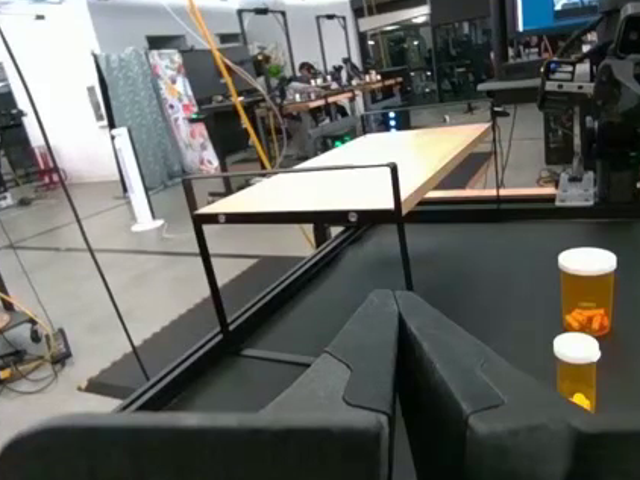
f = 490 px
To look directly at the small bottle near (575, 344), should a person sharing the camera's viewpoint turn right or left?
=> right
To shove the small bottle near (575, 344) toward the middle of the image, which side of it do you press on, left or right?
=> right
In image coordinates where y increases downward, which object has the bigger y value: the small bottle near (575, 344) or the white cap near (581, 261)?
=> the small bottle
